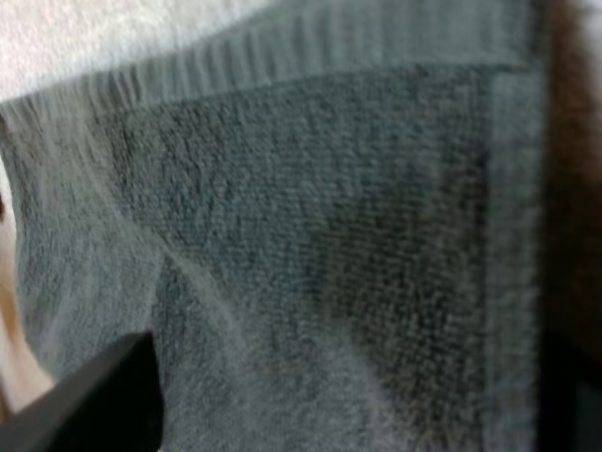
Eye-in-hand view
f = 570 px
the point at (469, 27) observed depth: 9.0 cm
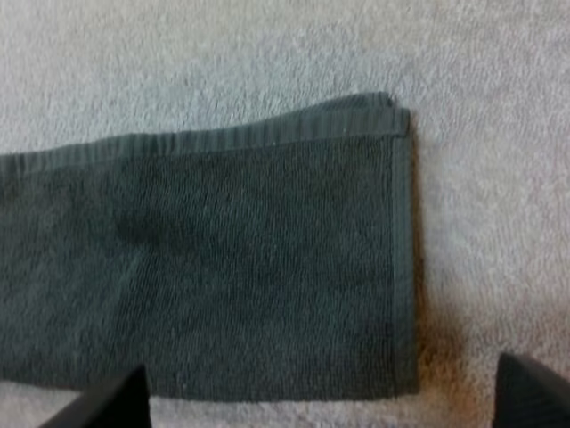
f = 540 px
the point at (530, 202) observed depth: 24.7 cm
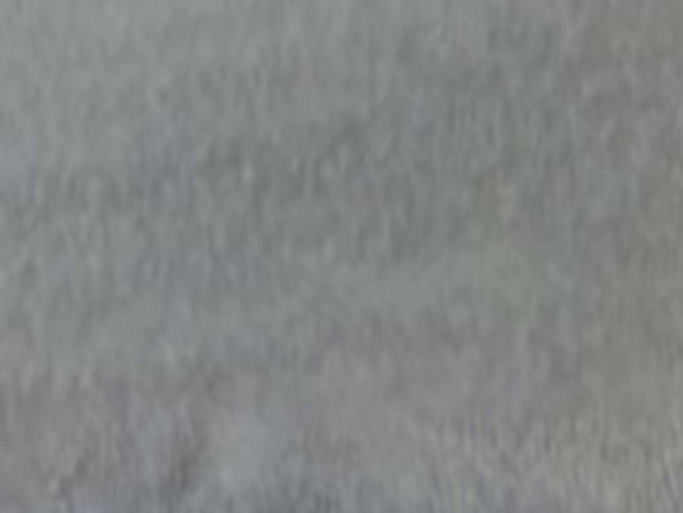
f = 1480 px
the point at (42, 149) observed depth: 36.1 cm
